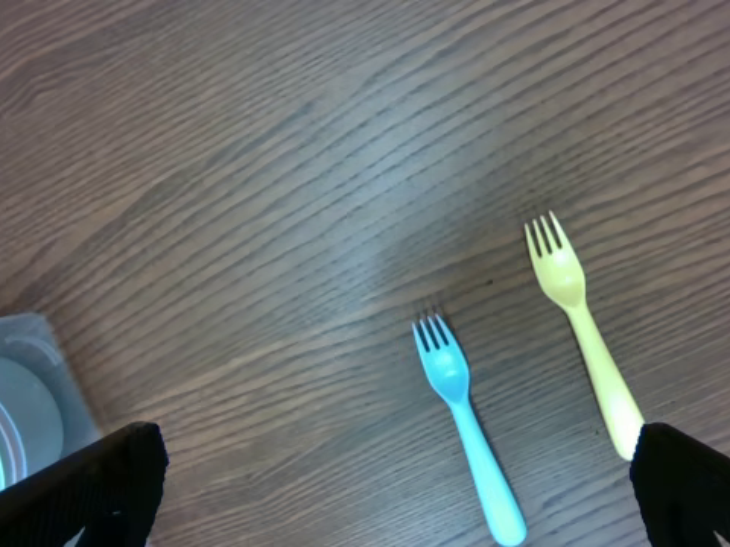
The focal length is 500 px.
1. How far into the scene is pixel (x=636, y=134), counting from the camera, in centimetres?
26.9 centimetres
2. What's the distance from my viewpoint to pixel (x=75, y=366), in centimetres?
33.5 centimetres
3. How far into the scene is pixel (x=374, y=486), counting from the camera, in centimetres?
31.9 centimetres
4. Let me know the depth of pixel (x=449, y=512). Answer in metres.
0.315 metres
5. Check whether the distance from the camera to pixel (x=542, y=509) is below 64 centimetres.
Yes
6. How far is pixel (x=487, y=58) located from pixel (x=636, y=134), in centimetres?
9.5 centimetres
